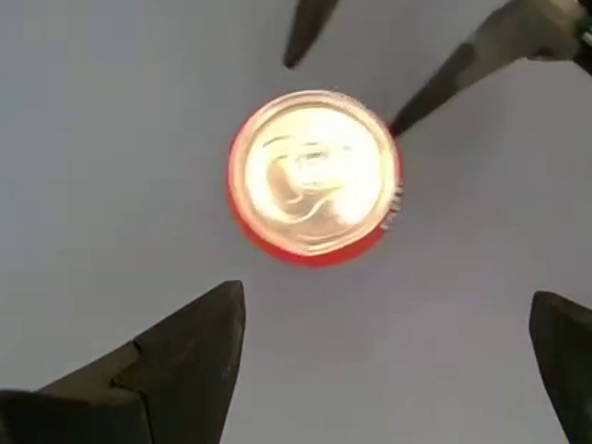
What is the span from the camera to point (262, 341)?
0.27m

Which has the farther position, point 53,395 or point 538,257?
point 538,257

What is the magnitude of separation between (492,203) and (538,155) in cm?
4.2

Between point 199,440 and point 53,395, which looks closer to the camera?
point 53,395

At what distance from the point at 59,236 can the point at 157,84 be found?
10.6 cm

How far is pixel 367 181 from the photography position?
162 mm

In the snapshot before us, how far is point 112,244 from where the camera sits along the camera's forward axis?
11.15 inches

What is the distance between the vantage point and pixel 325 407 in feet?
0.88

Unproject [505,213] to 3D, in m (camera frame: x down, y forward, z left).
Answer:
(-0.005, 0.273, -0.128)

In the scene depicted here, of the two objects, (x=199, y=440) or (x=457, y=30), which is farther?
(x=457, y=30)

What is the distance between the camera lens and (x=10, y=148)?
11.44 inches

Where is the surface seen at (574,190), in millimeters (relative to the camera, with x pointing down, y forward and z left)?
(-20, 272, -173)

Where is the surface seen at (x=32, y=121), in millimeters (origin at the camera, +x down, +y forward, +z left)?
(-59, 291, 153)

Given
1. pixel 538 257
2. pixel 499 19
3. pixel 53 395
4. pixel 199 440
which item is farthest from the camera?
pixel 538 257

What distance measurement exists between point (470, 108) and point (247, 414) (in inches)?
8.93

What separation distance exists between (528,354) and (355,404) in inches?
4.28

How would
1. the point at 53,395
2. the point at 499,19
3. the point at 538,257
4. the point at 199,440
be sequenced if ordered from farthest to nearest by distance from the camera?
the point at 538,257 → the point at 499,19 → the point at 199,440 → the point at 53,395

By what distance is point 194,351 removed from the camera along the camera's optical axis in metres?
0.08

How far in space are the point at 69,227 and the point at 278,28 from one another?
17.1cm

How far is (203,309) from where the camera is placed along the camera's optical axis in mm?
92

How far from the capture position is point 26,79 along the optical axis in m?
0.29

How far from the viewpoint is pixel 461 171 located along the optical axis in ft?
0.91

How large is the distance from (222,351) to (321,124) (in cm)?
9.7
